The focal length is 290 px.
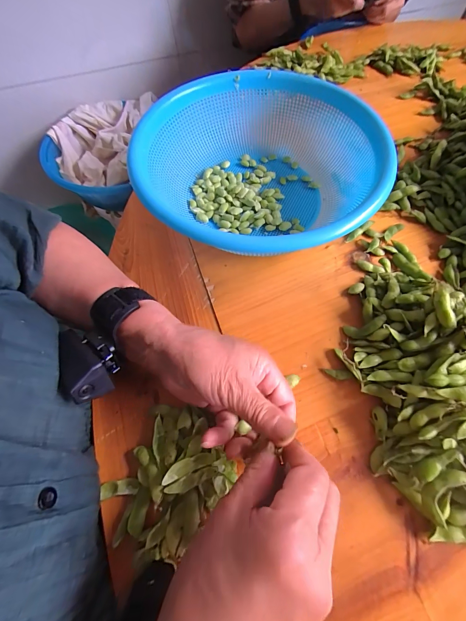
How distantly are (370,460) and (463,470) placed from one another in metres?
0.069

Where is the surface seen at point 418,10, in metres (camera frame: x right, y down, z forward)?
(0.642, -1.039, 0.848)

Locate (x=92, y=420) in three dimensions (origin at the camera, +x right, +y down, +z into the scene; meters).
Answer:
(-0.130, 0.100, 0.294)

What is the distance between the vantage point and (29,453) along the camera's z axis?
0.208 metres

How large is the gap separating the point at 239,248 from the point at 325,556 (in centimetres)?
20.8

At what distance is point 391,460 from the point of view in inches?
9.66

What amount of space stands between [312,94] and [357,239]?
202mm

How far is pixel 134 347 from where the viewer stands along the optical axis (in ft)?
0.819

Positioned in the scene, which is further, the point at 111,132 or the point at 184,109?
the point at 111,132

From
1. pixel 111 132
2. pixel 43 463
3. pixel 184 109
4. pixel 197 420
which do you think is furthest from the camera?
pixel 111 132

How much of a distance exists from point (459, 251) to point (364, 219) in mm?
172

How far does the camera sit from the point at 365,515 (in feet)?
0.806

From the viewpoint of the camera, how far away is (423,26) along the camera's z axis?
0.590m

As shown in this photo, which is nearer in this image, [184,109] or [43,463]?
[43,463]

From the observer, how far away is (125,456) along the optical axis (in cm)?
27.8

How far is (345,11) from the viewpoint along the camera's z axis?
1.736 ft

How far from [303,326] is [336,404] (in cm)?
8.3

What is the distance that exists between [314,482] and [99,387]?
0.173 metres

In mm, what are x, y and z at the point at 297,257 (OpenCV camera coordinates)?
(81, -68, 344)

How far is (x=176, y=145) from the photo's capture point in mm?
361

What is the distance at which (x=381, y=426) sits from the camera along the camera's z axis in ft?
0.850

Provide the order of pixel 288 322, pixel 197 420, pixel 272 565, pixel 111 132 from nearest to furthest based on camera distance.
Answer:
pixel 272 565
pixel 197 420
pixel 288 322
pixel 111 132

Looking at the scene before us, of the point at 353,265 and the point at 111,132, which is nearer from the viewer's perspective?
the point at 353,265
